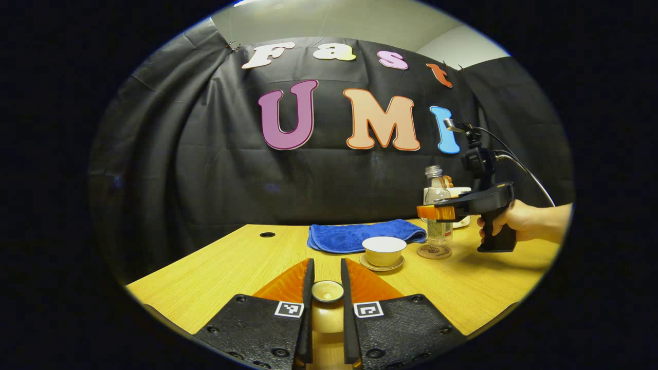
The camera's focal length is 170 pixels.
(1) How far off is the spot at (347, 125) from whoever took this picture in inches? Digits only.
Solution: 23.7
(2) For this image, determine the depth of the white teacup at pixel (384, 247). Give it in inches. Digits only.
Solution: 10.5
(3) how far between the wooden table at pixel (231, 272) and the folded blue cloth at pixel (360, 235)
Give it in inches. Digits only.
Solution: 12.6
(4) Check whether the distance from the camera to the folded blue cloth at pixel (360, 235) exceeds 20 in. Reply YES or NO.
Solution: NO
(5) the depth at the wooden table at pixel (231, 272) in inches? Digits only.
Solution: 9.0
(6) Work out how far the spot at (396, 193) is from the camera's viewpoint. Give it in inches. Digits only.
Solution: 24.8
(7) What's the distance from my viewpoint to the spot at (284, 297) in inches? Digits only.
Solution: 3.0
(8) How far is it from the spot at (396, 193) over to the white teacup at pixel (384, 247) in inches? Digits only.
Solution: 16.5
